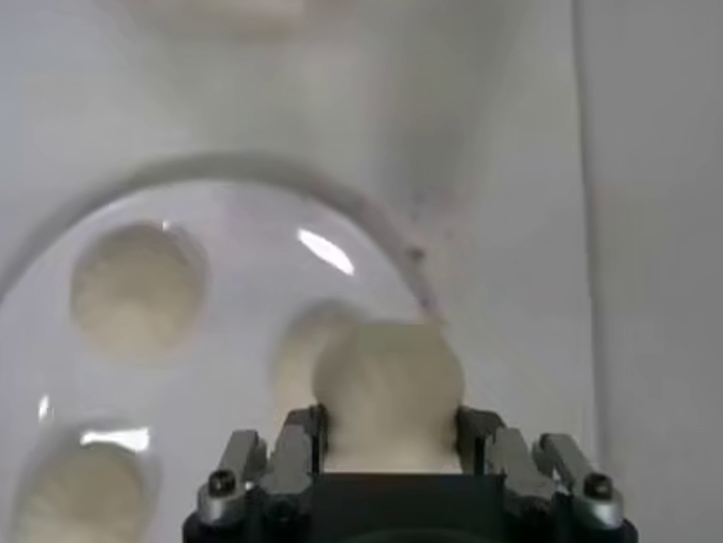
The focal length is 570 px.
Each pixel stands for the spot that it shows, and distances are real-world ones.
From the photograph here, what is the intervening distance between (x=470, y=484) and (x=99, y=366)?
1.095ft

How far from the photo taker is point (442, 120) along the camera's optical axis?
0.48m

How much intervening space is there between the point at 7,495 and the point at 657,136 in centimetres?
60.7

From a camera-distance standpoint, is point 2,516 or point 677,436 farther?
point 677,436

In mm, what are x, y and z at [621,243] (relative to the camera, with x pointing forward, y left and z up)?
(509, -234, 25)

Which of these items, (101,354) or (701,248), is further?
(701,248)

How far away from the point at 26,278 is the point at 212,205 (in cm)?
14.2

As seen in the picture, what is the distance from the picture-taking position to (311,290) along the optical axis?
44.7cm

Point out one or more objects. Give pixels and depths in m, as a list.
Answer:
- held baozi (390, 384): 0.230 m

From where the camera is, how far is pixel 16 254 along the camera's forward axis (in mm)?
408

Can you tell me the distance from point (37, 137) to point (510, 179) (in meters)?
0.37

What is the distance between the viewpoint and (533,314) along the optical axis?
49.1cm

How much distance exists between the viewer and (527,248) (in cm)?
49.2

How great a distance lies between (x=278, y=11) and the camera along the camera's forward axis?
45.5 cm

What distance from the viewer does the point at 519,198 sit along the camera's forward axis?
49.2cm

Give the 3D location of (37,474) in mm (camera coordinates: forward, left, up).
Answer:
(399, 231, -144)

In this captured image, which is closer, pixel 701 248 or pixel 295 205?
pixel 295 205

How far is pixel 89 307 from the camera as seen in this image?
40.3 cm
